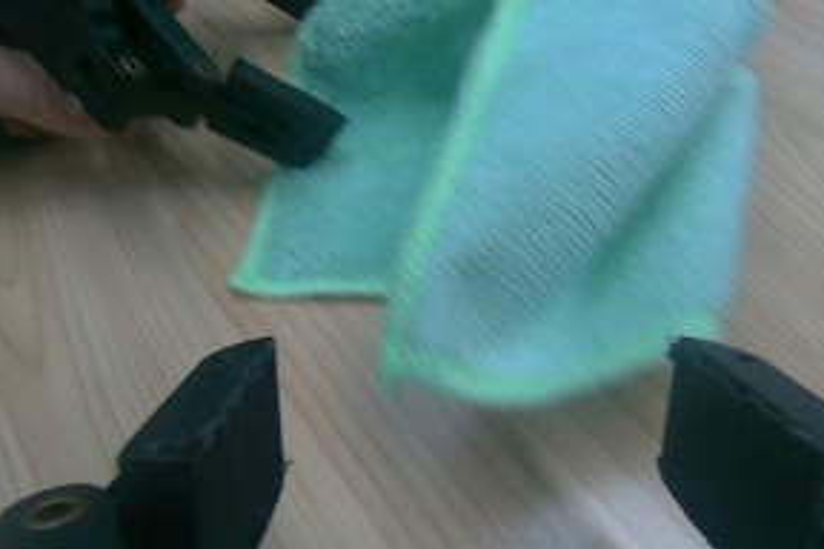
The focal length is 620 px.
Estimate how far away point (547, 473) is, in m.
0.145
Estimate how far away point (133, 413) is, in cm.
16.9
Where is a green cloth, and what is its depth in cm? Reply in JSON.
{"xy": [519, 201], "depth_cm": 13.0}
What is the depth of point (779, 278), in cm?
16.7
